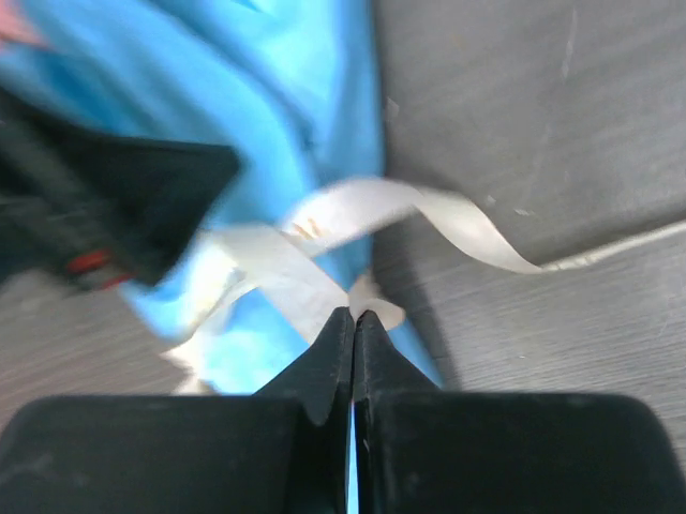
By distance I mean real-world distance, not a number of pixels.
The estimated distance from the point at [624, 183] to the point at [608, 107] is 1.5 inches.
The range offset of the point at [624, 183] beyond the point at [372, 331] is 3.9 inches.
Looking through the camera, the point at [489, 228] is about 9.5 inches away.
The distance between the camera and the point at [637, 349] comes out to 8.8 inches.
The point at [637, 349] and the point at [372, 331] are 7.0 inches apart.
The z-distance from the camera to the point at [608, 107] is 8.4 inches.
